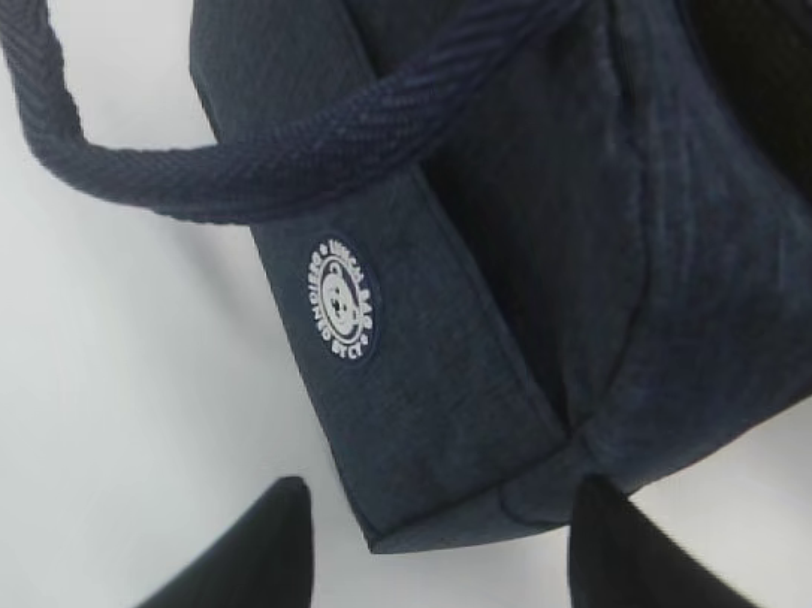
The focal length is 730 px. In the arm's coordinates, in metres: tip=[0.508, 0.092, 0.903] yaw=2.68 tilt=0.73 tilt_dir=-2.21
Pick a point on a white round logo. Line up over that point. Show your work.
White round logo: pixel (341, 299)
Going straight down, the gripper lands at: (373, 578)
Offset right in the picture ≈ -0.018 m
Offset up in the picture ≈ 0.072 m
Picture right, in the arm's axes = (cos(yaw), sin(yaw)) = (cos(2.68), sin(2.68)) = (-0.895, 0.445)
Picture up, in the arm's axes = (-sin(yaw), cos(yaw)) = (-0.445, -0.895)
Move = offset right · picture right + offset up · picture up = -0.018 · (-0.895, 0.445) + 0.072 · (-0.445, -0.895) = (-0.016, -0.072) m
Goal = tip + move = (0.508, 0.092) + (-0.016, -0.072) = (0.492, 0.020) m
Distance to move = √((-0.016)² + (-0.072)²) = 0.074 m
Lined up before moving (within 0.02 m)? 0.074 ≥ 0.02, so no
